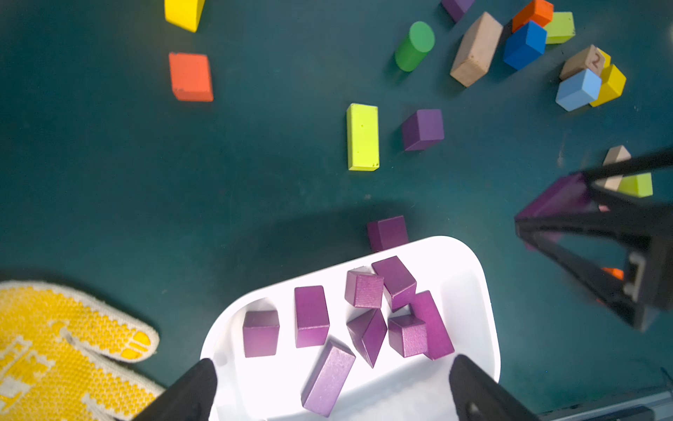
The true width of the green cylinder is 0.027m.
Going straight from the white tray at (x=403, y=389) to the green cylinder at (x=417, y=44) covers 0.337m.
